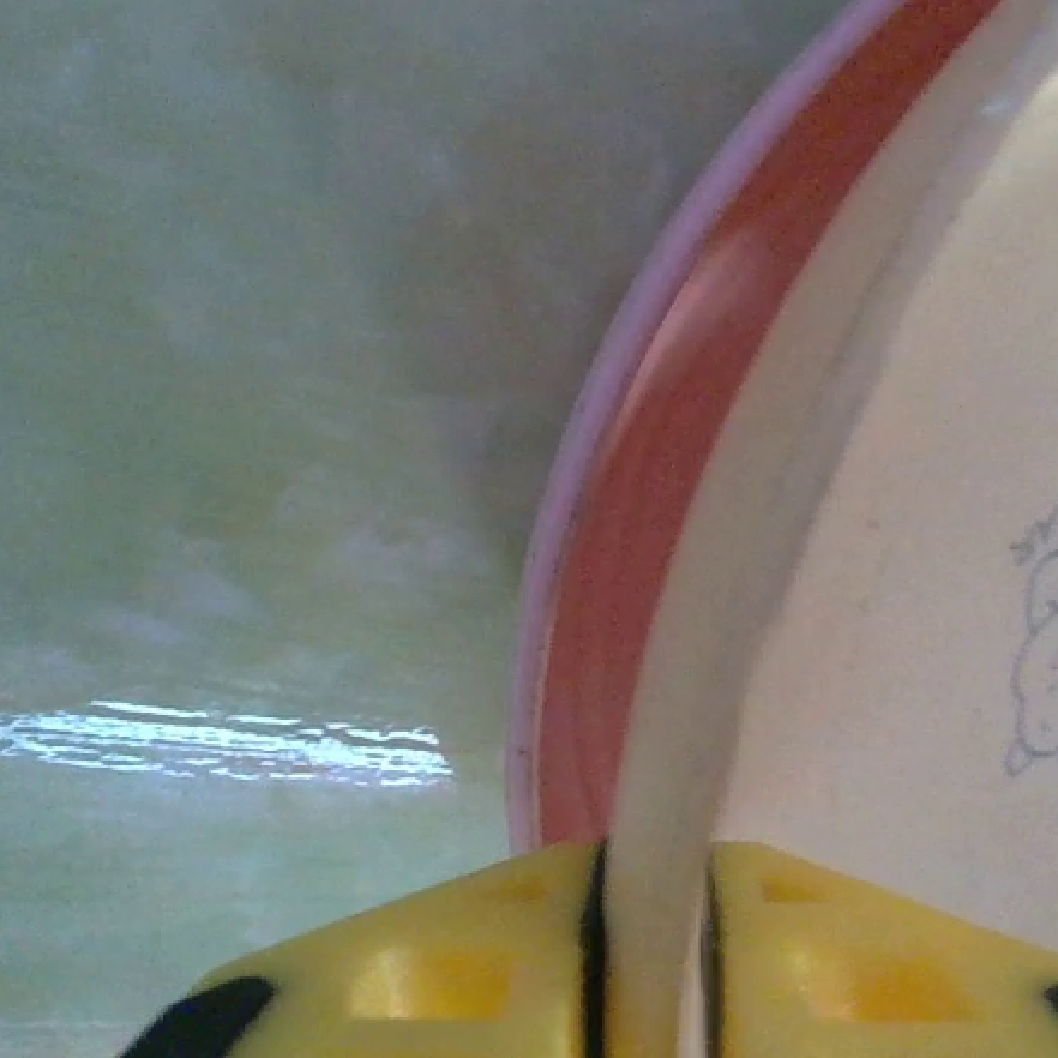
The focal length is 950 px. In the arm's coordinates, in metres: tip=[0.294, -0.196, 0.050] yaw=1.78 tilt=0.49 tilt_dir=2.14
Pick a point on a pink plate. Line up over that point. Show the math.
Pink plate: pixel (646, 490)
Going straight down, the gripper lands at: (539, 678)
Offset right in the picture ≈ 0.014 m
Offset up in the picture ≈ 0.025 m
Picture right, in the arm's axes = (cos(yaw), sin(yaw)) = (cos(1.78), sin(1.78)) = (-0.208, 0.978)
Picture up, in the arm's axes = (-sin(yaw), cos(yaw)) = (-0.978, -0.208)
Move = offset right · picture right + offset up · picture up = 0.014 · (-0.208, 0.978) + 0.025 · (-0.978, -0.208) = (-0.027, 0.008) m
New position = tip + move = (0.294, -0.196) + (-0.027, 0.008) = (0.267, -0.188) m
Length of the move = √((-0.027)² + 0.008²) = 0.028 m
Lined up before the move (within 0.02 m)? 0.028 ≥ 0.02, so no
